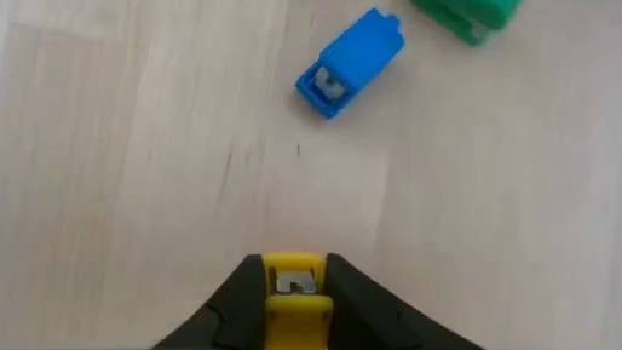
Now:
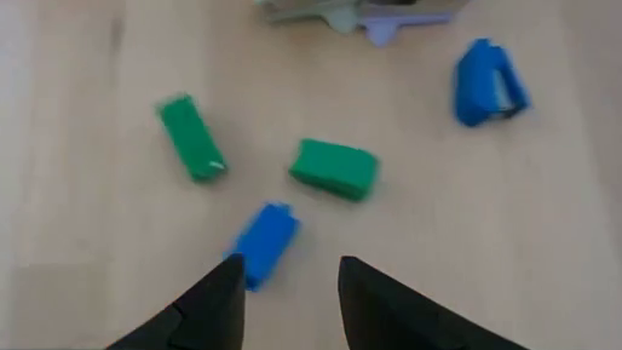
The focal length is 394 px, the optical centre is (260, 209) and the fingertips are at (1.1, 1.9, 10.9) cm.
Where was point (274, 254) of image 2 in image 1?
[370, 70]
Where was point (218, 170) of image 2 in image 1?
out of view
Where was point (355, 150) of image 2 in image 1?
out of view
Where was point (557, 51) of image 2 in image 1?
out of view
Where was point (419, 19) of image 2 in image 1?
out of view
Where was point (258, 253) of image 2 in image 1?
[352, 64]
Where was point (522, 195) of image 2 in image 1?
out of view
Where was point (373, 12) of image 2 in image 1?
out of view
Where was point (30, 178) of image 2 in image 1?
out of view
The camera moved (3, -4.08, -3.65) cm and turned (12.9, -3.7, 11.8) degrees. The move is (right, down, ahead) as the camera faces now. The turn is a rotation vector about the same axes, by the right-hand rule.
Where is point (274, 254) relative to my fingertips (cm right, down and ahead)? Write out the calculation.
Match in image 1: (370, 70)
Lens distortion: small
Without the rotation = (370, 70) rotated by (-12.9, 3.7, -11.8) degrees = (370, 141)
Disparity in y = 141 - 254 = -113 px
Pixels from centre = 141 - 209 = -68 px
Depth = (focal length * move down - pixels from centre * move ahead) / disparity = (394 * (-4.08) - (-68) * (-3.65)) / (-113) = (-1607.52 - 248.2) / (-113) = -1855.72 / (-113) = 16.4 cm
Right of the camera = (x - centre x) * depth / focal length = (274 - 260) * 16.4 / 394 = 0.6 cm
Down from the camera = (y - centre y) * depth / focal length = (254 - 209) * 16.4 / 394 = 1.9 cm
From the fingertips = (right, down, depth) - fingertips = (0.6, 1.9, 16.4) - (1.1, 1.9, 10.9) = (-0.5, 0.0, 5.5) cm
Between the fingers? no
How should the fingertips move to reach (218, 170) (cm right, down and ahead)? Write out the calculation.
Match in image 1: out of view, so can't triangulate
Estimated depth ≈ 18.0 cm
Right of the camera = (x - centre x) * depth / focal length = (218 - 260) * 18.0 / 394 = -1.9 cm
Down from the camera = (y - centre y) * depth / focal length = (170 - 209) * 18.0 / 394 = -1.8 cm
From the fingertips = (right, down, depth) - fingertips = (-1.9, -1.8, 18.0) - (1.1, 1.9, 10.9) = (-3.0, -3.7, 7.1) cm
Between the fingers? no
